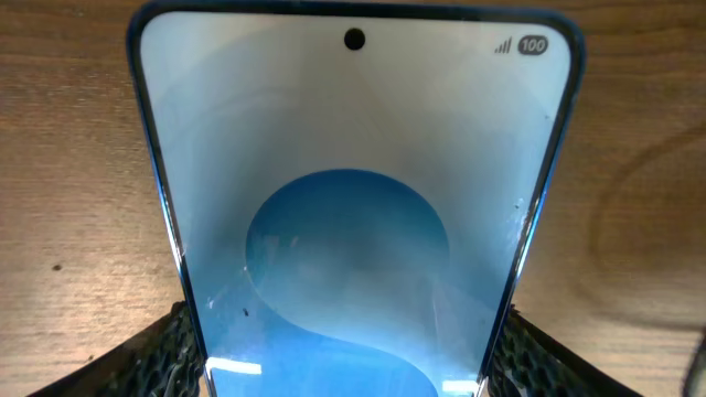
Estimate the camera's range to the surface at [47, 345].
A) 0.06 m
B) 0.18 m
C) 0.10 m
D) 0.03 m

B

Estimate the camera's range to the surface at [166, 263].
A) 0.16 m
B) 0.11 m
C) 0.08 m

A

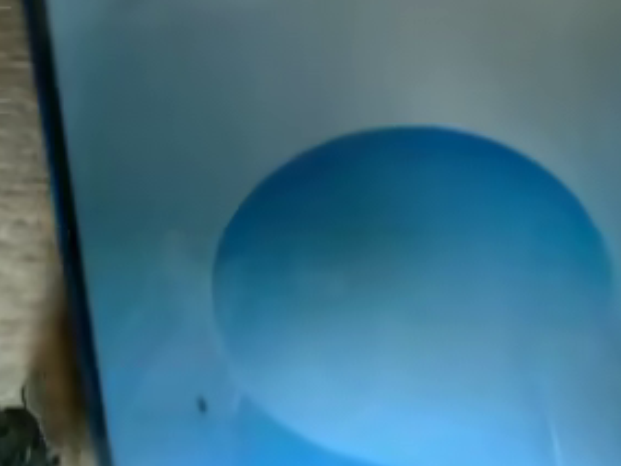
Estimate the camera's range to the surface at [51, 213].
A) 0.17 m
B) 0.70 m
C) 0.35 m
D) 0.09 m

D

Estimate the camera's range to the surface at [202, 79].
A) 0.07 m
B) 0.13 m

A

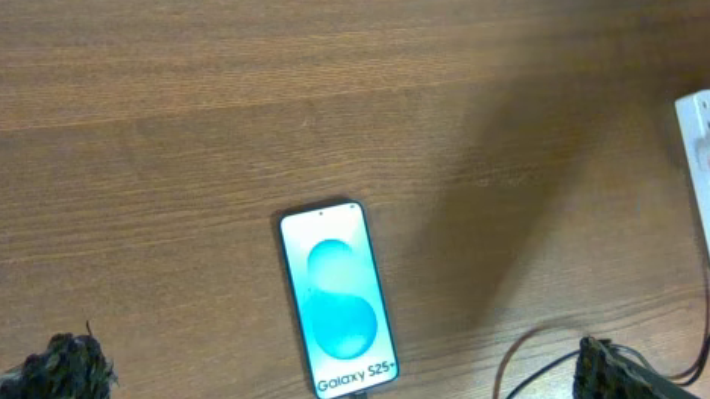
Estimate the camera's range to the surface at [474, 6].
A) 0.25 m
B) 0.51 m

B

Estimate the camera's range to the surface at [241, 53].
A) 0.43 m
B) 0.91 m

A

